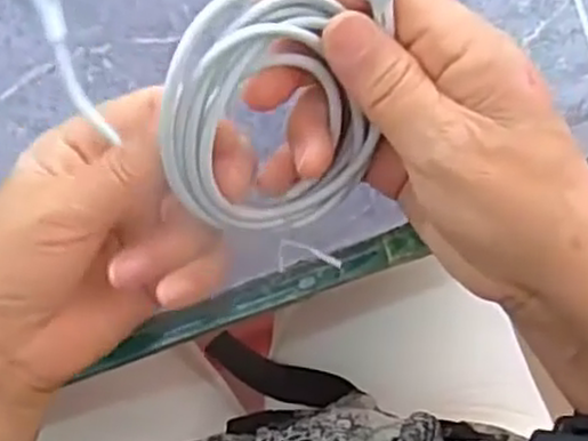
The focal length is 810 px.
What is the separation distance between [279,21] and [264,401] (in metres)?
0.386

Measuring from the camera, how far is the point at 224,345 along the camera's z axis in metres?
0.717

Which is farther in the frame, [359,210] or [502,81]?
[359,210]

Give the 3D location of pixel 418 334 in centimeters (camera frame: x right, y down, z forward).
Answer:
(8.3, 7.5, 53.6)

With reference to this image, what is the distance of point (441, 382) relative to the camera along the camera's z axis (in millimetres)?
518

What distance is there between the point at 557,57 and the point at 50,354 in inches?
10.15

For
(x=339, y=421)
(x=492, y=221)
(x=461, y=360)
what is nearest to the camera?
(x=492, y=221)

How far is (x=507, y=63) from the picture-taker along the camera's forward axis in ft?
0.806

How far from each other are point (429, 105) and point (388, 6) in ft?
0.120

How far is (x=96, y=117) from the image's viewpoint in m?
0.284

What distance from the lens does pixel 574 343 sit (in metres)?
0.276

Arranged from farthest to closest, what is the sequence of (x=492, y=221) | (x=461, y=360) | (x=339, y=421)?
(x=461, y=360) → (x=339, y=421) → (x=492, y=221)

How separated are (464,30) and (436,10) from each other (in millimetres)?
11

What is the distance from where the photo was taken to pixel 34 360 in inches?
11.10

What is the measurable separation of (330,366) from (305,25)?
0.349 meters

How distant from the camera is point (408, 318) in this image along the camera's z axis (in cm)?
54.3

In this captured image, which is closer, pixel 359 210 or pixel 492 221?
pixel 492 221

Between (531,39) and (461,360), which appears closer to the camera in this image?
(531,39)

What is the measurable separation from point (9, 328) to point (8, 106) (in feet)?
0.391

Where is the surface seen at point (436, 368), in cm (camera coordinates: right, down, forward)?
(9.2, 9.6, 52.3)

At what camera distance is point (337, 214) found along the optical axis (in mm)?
369

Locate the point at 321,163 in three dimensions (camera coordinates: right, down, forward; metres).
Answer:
(0.009, -0.018, 0.266)

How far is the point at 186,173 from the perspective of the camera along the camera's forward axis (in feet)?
0.842
